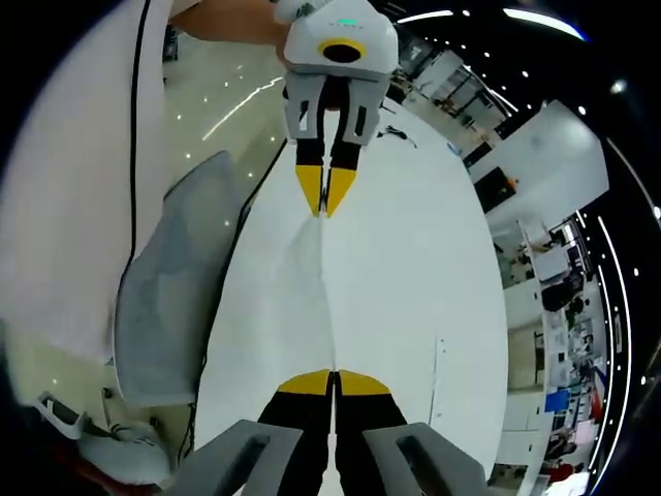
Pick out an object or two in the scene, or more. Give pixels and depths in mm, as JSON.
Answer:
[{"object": "chair", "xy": [165, 299], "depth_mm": 258}, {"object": "bag", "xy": [326, 299], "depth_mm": 462}]

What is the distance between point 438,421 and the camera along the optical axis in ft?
1.51

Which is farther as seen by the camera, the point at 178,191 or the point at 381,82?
the point at 178,191

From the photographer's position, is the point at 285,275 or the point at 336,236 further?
the point at 336,236

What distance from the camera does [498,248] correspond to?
2742 millimetres

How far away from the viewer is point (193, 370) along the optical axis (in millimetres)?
291

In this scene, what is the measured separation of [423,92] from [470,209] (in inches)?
240.19

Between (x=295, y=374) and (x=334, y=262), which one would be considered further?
(x=334, y=262)

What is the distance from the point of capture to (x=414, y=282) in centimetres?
59.7

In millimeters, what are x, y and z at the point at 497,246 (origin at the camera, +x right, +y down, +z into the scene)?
(2617, -322, 2711)

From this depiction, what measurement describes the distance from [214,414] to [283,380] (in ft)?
0.50

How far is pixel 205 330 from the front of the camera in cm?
33.8

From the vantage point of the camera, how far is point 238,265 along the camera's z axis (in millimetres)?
405

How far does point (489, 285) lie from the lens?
82.2 cm

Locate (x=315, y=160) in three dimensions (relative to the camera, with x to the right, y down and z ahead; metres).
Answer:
(-0.013, -0.086, 0.161)

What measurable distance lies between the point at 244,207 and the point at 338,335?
0.35 m

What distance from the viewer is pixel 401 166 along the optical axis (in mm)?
822

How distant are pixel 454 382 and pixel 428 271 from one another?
37.7 centimetres
